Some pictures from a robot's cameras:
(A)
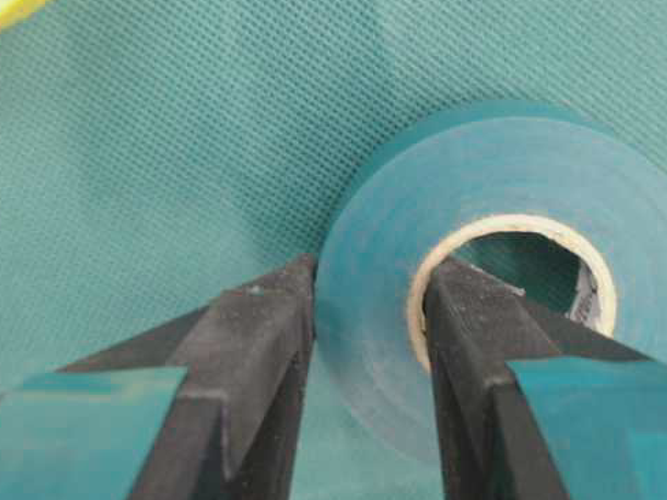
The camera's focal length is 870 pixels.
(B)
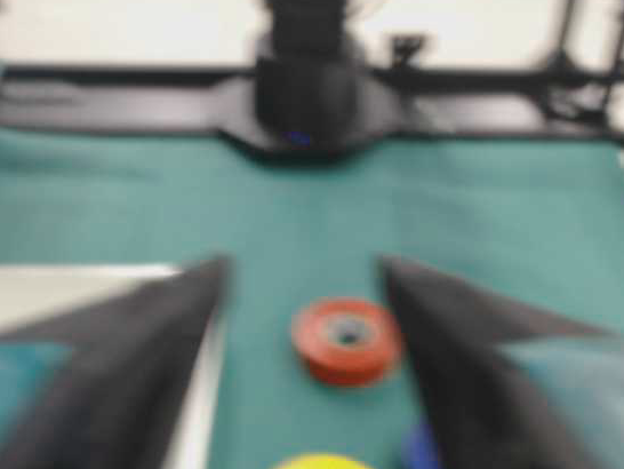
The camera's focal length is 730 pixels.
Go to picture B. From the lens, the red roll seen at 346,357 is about 50.5 cm away.
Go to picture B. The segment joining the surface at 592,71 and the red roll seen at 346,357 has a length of 63.8 cm.
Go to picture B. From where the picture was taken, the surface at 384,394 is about 50.3 cm away.
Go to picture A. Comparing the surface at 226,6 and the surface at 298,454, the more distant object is the surface at 298,454.
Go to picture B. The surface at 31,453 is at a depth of 9.9 cm.
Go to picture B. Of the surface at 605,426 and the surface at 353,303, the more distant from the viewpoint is the surface at 353,303.
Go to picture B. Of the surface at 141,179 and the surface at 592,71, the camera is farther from the surface at 592,71.
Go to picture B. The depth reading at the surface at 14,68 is 92.1 cm.
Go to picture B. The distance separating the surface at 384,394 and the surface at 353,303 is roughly 7.8 cm.
